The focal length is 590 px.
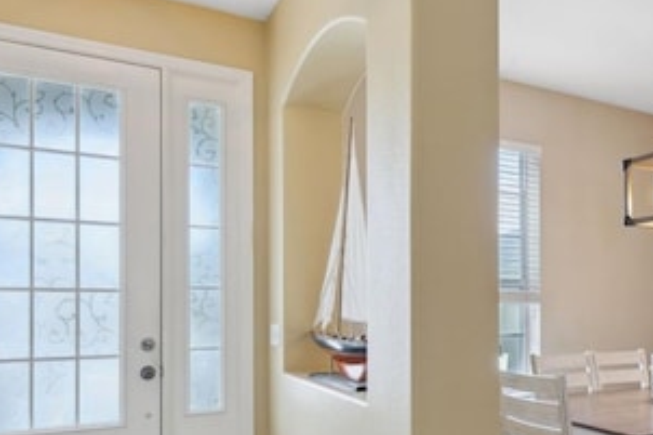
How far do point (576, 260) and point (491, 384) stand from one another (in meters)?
2.88

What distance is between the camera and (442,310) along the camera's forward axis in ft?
5.70

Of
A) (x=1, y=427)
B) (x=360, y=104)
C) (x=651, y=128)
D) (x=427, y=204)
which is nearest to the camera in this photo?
(x=427, y=204)

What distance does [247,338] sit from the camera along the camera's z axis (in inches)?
123

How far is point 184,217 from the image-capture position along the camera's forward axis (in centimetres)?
314

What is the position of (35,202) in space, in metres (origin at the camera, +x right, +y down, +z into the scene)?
(-1.32, -0.04, 2.92)

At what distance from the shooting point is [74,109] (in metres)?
3.06

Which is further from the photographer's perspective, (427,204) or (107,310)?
(107,310)

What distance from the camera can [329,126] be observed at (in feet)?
10.6

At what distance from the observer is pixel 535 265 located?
13.6ft

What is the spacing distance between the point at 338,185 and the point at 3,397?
6.10 ft

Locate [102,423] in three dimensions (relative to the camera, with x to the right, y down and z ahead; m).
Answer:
(-1.06, 1.00, 2.86)

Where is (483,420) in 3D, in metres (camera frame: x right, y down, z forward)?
(0.49, 0.64, 1.73)

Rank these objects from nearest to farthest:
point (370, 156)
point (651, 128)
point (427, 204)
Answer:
point (427, 204) < point (370, 156) < point (651, 128)

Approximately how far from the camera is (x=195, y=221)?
10.4ft

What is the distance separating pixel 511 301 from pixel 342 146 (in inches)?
69.1

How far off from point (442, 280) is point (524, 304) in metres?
2.59

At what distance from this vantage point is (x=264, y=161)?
10.9ft

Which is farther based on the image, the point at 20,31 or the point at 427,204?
the point at 20,31

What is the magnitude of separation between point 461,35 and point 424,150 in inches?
15.4

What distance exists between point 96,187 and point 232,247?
0.70 m

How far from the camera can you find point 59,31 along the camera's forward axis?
3.07 metres
